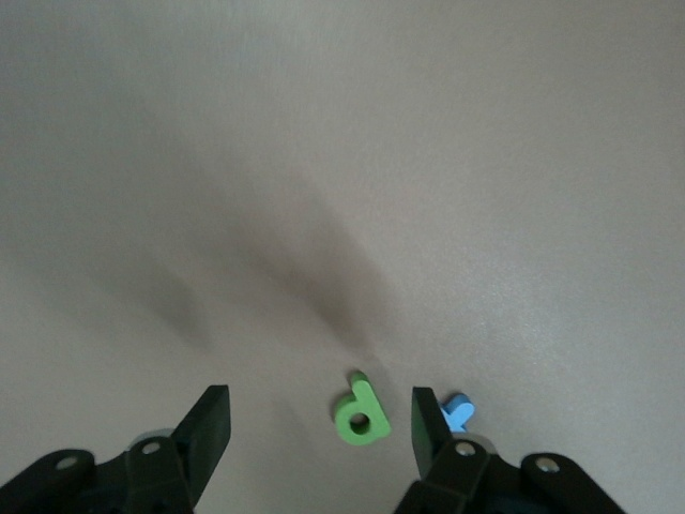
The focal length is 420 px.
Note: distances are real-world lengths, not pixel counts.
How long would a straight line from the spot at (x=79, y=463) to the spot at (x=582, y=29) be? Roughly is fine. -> 23 cm
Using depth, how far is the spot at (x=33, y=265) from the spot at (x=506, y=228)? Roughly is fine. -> 21 cm
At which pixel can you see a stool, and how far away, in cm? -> No stool in view, so I can't say.
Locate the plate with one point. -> The camera can't see the plate from here.
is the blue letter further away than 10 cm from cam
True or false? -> true
